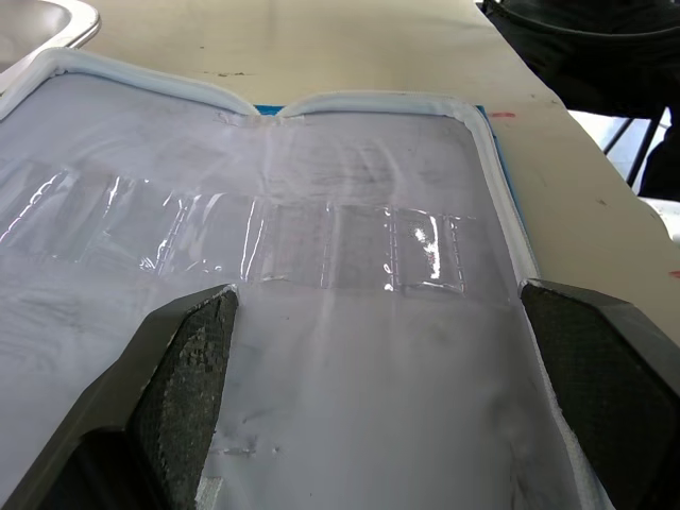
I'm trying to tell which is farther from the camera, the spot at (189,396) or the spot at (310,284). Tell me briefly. The spot at (310,284) is more distant.
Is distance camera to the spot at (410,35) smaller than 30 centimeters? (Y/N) Y
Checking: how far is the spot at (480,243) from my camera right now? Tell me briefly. Estimated at 11.6 centimeters.
